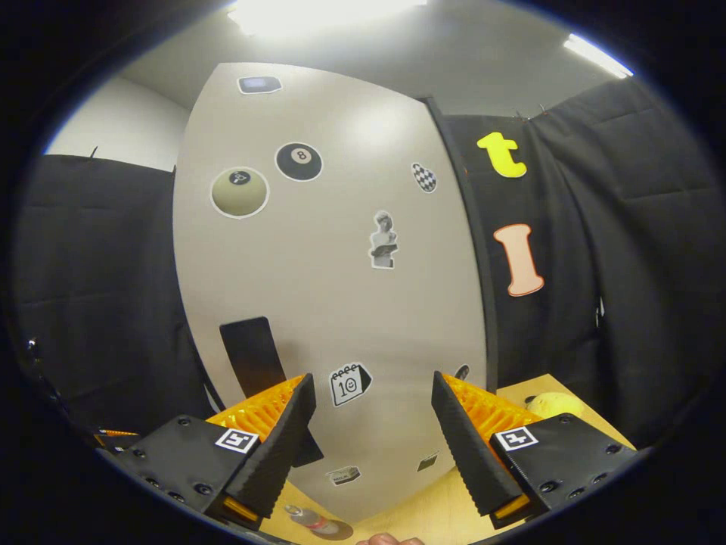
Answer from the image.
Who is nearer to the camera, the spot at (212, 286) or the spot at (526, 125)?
The spot at (212, 286)
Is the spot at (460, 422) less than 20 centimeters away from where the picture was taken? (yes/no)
Yes
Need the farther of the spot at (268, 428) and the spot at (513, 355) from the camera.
The spot at (513, 355)
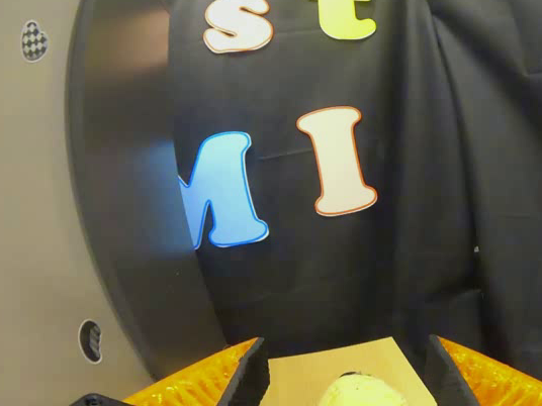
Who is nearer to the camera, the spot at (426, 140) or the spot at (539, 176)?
The spot at (539, 176)
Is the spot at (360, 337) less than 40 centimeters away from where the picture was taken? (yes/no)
No
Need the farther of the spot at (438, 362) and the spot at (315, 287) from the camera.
The spot at (315, 287)
